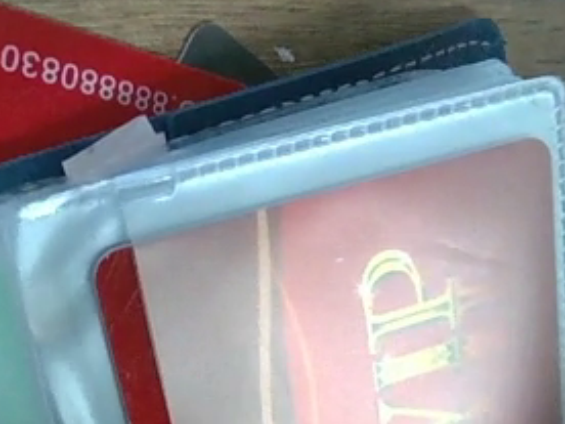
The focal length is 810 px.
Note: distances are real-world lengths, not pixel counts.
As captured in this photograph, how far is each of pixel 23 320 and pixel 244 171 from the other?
0.088 feet

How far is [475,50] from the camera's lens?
0.390ft

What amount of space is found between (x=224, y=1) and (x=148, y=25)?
11 millimetres

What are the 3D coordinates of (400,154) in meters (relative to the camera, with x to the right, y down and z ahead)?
(0.013, -0.006, 0.092)

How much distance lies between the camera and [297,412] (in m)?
0.090

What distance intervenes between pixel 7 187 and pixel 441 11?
0.069 m

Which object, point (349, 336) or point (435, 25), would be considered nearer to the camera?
point (349, 336)

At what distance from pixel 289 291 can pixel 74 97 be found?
3.1 cm

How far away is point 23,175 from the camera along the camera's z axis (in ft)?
0.270

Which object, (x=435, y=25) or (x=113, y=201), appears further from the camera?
(x=435, y=25)

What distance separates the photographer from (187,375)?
8.3cm

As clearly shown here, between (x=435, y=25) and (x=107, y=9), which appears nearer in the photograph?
(x=107, y=9)

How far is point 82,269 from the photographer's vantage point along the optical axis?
7.7 cm

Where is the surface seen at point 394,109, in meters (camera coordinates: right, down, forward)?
(0.012, -0.011, 0.093)

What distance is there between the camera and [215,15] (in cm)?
9.8

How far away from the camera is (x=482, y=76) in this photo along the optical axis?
101 millimetres

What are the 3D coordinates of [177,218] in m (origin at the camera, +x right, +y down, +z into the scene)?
(-0.011, 0.001, 0.081)

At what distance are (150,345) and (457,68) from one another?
2.06 inches

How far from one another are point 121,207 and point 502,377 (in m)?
0.053

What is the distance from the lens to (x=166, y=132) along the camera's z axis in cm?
9.1

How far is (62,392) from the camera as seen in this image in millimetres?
77
